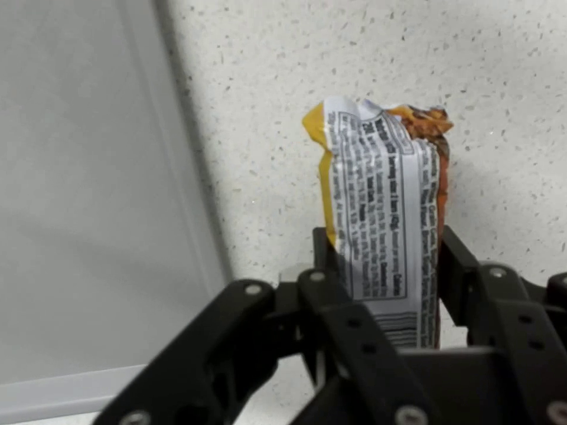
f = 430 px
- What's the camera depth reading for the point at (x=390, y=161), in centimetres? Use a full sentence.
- The scene depth at the point at (x=390, y=161) is 13.2 cm.
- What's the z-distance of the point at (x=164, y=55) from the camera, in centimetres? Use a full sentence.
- The range from the camera to the point at (x=164, y=55) is 20.4 cm.
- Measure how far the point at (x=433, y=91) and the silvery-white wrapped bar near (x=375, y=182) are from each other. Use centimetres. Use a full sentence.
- A string stretched from the point at (x=433, y=91) to the silvery-white wrapped bar near (x=375, y=182) would measure 10.8 cm.
